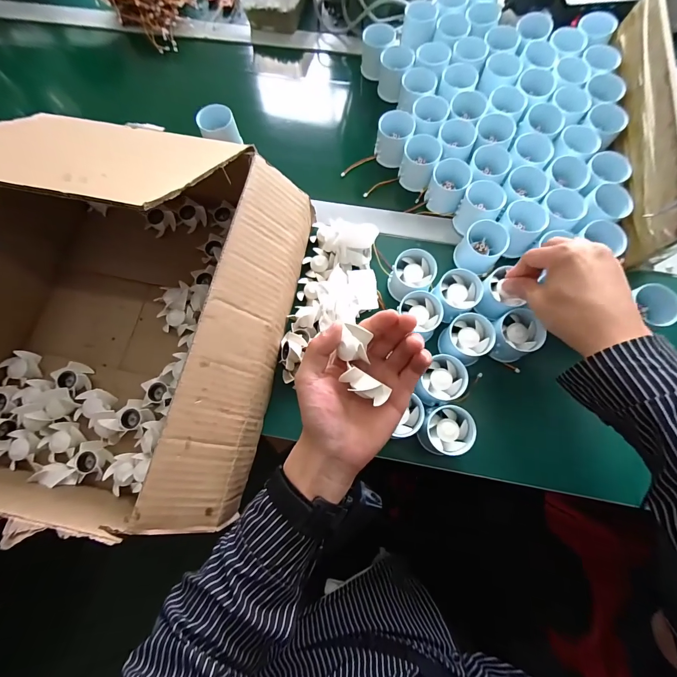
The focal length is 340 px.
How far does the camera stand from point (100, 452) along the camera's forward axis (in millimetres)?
390

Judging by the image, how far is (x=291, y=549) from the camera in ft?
0.978

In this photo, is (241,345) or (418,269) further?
(418,269)

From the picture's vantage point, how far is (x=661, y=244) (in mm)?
389

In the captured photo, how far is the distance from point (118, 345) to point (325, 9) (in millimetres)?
706

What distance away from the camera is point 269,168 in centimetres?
39.2

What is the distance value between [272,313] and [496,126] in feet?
1.373

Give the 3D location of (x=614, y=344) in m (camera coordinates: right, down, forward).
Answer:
(0.226, 0.005, 0.279)

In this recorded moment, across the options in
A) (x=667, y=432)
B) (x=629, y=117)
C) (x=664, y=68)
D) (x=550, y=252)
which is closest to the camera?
(x=667, y=432)

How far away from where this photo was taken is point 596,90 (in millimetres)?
494

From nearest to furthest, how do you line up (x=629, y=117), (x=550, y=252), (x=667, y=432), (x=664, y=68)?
(x=667, y=432), (x=550, y=252), (x=664, y=68), (x=629, y=117)

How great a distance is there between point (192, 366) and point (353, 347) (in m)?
0.154

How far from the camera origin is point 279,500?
0.302 metres

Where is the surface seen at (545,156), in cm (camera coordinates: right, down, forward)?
(28.5, -25.0, 46.7)

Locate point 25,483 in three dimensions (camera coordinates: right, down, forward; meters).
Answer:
(-0.332, 0.154, 0.362)

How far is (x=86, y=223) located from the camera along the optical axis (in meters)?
0.483

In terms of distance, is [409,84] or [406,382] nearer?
[406,382]

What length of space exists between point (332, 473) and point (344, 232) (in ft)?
0.965

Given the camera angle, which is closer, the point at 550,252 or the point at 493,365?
the point at 550,252

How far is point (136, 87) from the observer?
113.4 centimetres

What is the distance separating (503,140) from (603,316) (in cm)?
32.8

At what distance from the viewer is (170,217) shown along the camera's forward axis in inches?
18.72

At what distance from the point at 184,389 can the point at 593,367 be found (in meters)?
0.361
